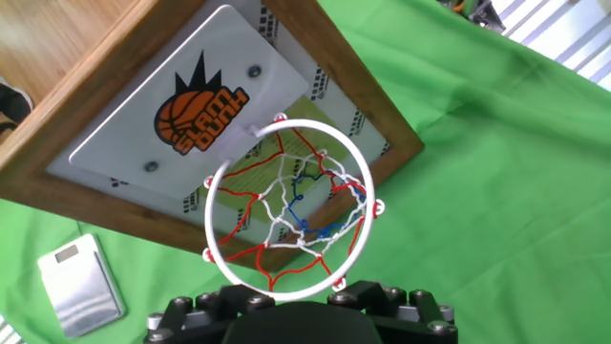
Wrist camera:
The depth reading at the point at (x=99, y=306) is 63 centimetres.
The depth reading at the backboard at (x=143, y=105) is 30 centimetres.
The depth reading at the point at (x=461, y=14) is 49 centimetres.
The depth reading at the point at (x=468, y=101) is 50 centimetres.
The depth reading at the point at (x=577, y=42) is 47 centimetres.
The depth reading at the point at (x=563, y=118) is 47 centimetres.
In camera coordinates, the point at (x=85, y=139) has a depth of 30 centimetres.
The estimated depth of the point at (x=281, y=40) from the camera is 33 centimetres.
